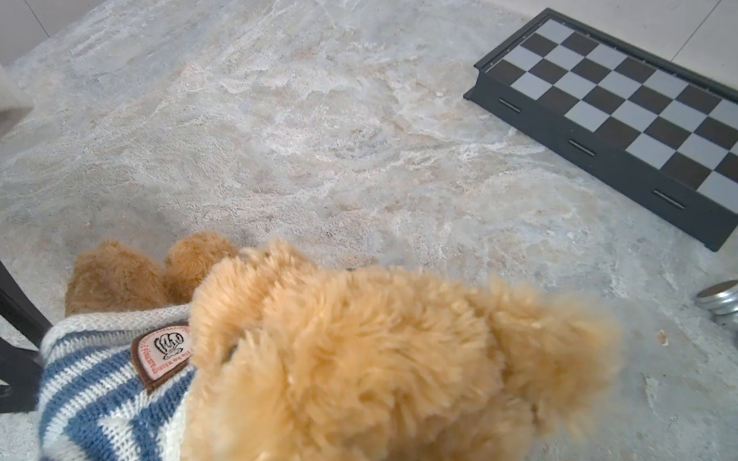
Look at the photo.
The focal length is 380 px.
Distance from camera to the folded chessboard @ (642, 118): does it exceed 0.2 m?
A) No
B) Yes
B)
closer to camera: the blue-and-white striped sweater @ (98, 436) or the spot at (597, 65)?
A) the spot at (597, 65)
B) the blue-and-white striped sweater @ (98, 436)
B)
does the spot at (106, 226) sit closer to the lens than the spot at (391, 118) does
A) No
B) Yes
B)
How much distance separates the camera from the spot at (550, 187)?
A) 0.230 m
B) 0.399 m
B)
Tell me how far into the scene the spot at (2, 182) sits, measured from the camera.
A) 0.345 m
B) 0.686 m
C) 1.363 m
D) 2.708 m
A)
